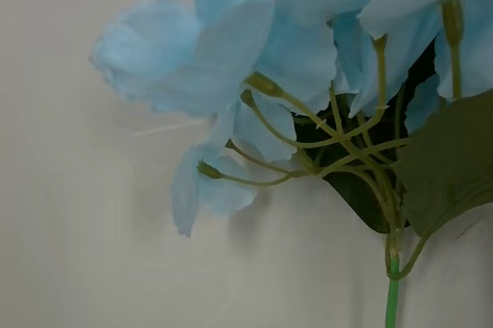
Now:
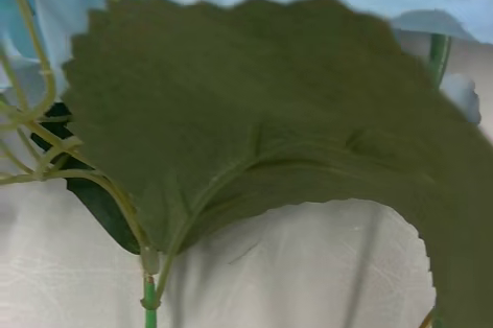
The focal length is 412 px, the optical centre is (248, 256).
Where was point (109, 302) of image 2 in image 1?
[343, 270]
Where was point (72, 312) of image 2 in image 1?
[313, 278]
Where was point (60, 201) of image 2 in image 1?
[305, 185]
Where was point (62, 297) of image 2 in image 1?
[305, 265]
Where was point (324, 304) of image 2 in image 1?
out of view
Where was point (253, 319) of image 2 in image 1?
[470, 288]
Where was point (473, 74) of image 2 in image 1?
out of view
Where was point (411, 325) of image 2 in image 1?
out of view
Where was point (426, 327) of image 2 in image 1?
out of view
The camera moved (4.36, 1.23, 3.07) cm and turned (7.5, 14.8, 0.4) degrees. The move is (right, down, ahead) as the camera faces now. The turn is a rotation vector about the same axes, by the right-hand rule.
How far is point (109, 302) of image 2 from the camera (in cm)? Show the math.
Match in image 1: (343, 270)
Lens distortion: small
Without the rotation = (343, 270) rotated by (-7.5, -14.8, -0.4) degrees = (236, 324)
Shift in x = 236 - 109 = 127 px
Pixels from centre = 236 - 248 = -12 px
Depth = (focal length × move right - pixels from centre × move ahead) / shift = (412 × 4.36 - (-12) × 3.07) / 127 = (1796.32 - (-36.84)) / 127 = 1833.16 / 127 = 14.4 cm
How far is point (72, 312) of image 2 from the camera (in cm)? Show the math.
Match in image 1: (313, 278)
Lens distortion: small
Without the rotation = (313, 278) rotated by (-7.5, -14.8, -0.4) degrees = (206, 333)
Shift in x = 206 - 72 = 134 px
Pixels from centre = 206 - 248 = -42 px
Depth = (focal length × move right - pixels from centre × move ahead) / shift = (412 × 4.36 - (-42) × 3.07) / 134 = (1796.32 - (-128.94)) / 134 = 1925.26 / 134 = 14.4 cm
